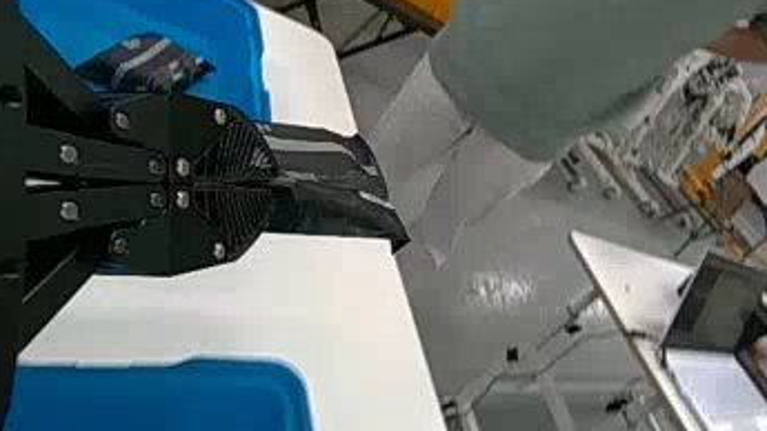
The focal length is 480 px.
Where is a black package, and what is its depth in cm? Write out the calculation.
Location: (145, 65)
Opposite edges: (83, 63), (210, 63)
Apparent size = 210 - 83 = 127 px
Real size ≈ 13.3 cm
Depth = focal length * real size / apparent size = 480 * 13.3 / 127 = 50.3 cm
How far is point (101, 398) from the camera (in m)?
0.268
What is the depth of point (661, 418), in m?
2.118
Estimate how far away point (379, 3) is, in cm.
141.2
